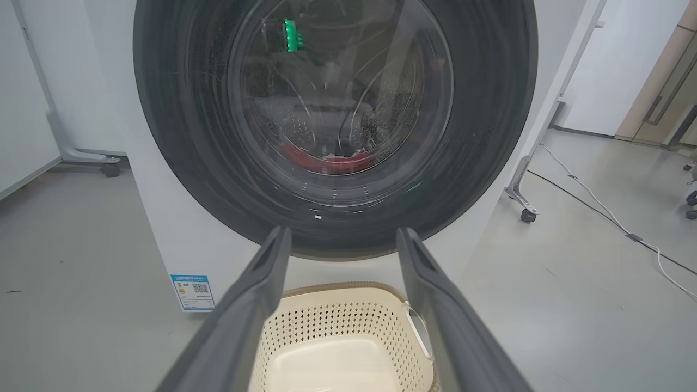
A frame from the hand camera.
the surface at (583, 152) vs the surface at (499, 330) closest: The surface at (499, 330)
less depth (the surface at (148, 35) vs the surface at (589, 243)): The surface at (148, 35)
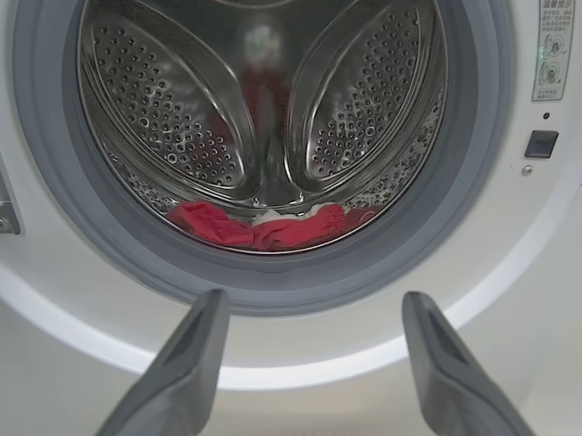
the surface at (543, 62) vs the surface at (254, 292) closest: The surface at (543, 62)
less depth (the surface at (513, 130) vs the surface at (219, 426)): The surface at (513, 130)
